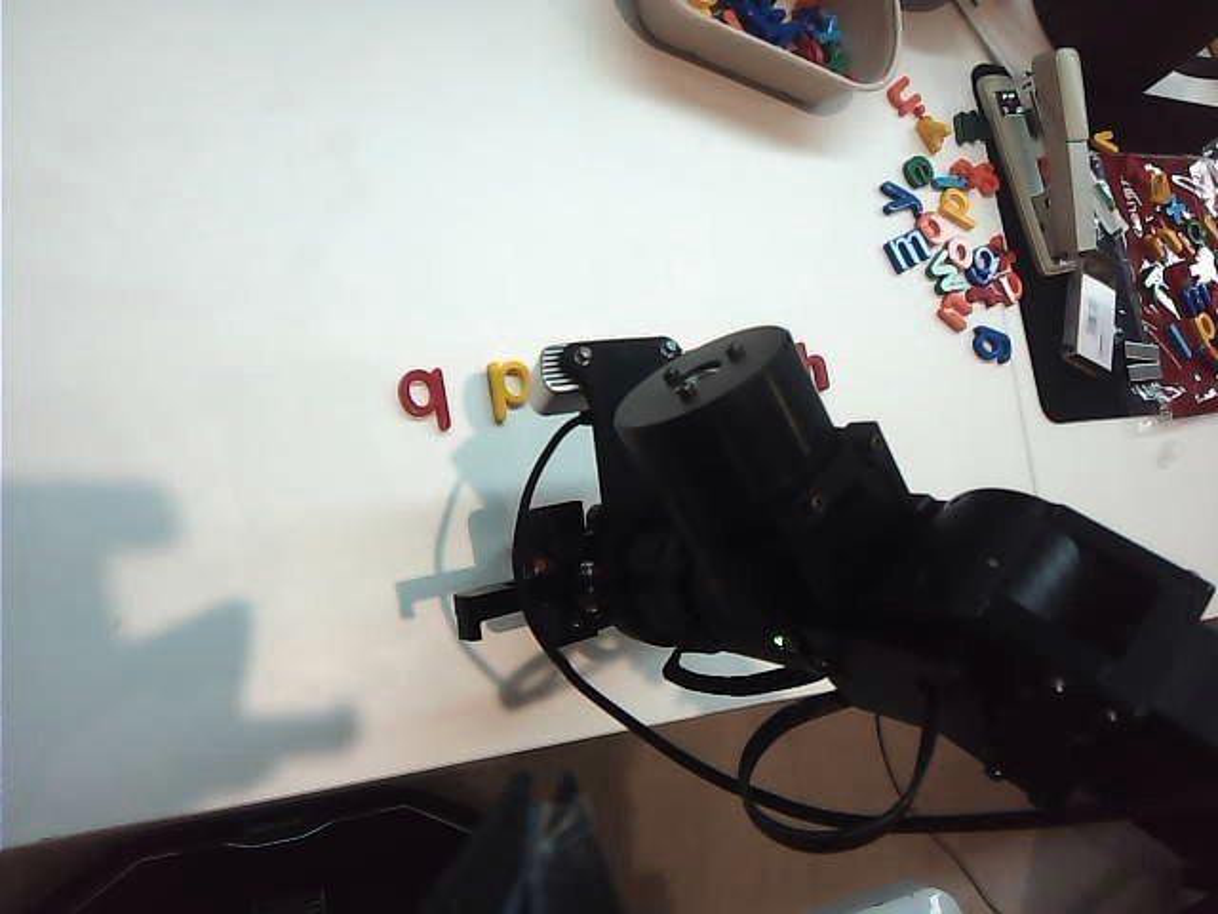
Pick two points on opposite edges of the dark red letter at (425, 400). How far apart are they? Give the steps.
Real size ≈ 2.3 cm
Edges: (401, 405), (446, 397)
Apparent size = √((446 - 401)² + (405 - 397)²) = 46 px
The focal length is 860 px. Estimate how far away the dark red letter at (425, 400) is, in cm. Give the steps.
Distance from the camera = focal length × real size / apparent size = 860 × 2.3 / 46 = 43.0 cm
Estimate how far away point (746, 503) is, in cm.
25.1
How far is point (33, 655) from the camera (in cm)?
35.3
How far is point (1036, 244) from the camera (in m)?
0.66
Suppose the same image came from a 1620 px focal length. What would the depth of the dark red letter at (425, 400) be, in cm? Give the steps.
Distance from the camera = focal length × real size / apparent size = 1620 × 2.3 / 46 = 81.0 cm
